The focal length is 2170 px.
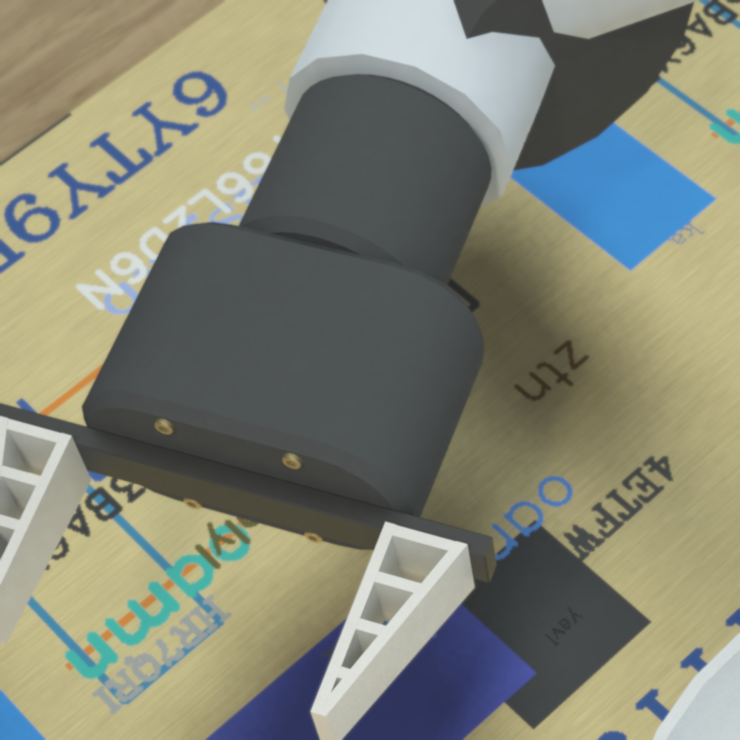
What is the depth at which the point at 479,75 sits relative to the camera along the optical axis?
1.884ft

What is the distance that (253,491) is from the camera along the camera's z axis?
533 mm

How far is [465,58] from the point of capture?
574 mm

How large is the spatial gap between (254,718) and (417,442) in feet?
0.440

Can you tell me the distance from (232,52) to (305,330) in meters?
0.254

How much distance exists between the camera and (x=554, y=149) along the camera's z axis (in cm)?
63.6

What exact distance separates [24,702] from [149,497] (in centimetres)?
7.5

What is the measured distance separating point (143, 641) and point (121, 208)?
0.163 meters

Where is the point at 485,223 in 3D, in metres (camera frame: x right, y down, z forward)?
(0.038, -0.048, 0.714)

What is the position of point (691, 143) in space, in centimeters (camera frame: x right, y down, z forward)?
(10.7, -7.6, 72.5)

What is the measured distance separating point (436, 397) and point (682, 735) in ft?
0.342

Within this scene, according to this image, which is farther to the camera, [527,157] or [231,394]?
[527,157]

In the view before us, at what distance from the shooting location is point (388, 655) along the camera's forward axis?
1.669ft

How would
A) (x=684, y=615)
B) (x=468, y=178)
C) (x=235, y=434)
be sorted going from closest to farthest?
(x=235, y=434) < (x=468, y=178) < (x=684, y=615)

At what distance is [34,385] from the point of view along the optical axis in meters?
0.695

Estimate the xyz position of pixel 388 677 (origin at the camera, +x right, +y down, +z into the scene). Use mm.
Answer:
(4, 73, 516)

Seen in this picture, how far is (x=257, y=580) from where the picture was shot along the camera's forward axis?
649 millimetres

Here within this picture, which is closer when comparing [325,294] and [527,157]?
[325,294]

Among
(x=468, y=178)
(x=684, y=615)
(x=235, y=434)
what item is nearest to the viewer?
(x=235, y=434)

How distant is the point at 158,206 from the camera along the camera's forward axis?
73.0 centimetres

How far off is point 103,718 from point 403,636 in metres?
0.151

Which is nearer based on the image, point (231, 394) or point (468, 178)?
point (231, 394)

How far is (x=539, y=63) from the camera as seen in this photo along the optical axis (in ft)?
1.953
